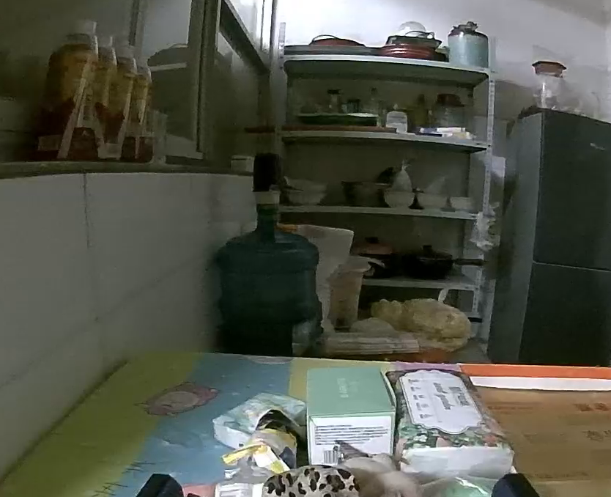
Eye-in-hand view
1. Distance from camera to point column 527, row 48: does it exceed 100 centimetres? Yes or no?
Yes
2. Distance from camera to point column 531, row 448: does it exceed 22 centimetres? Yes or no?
Yes
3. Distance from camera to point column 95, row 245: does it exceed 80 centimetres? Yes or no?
No
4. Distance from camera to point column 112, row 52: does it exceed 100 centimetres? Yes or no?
No
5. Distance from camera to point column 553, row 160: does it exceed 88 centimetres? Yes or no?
Yes
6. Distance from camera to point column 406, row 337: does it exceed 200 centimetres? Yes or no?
No
